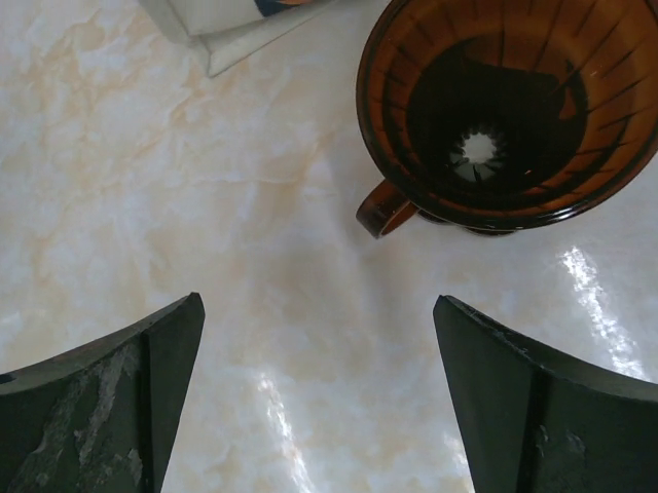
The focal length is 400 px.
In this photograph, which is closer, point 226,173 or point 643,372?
point 643,372

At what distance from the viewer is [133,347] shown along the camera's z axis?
0.312 feet

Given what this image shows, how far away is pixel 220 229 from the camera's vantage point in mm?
256

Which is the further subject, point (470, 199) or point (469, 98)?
point (469, 98)

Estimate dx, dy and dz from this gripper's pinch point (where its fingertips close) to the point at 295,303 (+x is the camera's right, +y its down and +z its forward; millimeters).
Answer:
(-16, 12, 91)

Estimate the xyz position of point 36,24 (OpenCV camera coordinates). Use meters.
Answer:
(-0.225, -0.174, 0.307)

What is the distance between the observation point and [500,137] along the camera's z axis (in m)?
0.212

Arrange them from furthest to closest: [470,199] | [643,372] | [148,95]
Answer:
1. [148,95]
2. [643,372]
3. [470,199]

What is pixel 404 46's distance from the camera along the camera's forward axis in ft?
0.530

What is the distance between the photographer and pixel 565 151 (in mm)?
162

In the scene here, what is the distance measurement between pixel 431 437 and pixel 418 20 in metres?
0.201

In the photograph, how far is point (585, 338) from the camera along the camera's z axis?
200 millimetres

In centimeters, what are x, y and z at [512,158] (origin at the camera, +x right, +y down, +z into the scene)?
(9.4, -4.7, 20.4)

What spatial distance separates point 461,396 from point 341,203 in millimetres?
138

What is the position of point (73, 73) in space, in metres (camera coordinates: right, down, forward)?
(-0.189, -0.131, 0.295)

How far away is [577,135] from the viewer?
0.159m

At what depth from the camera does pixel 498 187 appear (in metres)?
0.195

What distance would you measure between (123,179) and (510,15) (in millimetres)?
249

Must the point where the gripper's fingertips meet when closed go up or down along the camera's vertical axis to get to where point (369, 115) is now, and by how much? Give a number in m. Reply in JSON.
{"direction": "up", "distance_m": 0.071}

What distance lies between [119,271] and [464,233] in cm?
22.4

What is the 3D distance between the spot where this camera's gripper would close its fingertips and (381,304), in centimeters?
8.5

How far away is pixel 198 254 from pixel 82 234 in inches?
3.77

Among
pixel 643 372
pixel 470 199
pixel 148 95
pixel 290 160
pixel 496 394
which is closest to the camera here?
pixel 496 394

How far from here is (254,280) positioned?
24.7 centimetres

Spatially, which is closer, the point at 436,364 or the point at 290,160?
the point at 436,364

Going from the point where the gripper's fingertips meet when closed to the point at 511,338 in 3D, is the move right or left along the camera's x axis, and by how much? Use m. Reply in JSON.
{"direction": "right", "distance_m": 0.050}

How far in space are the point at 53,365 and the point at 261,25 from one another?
0.236 meters
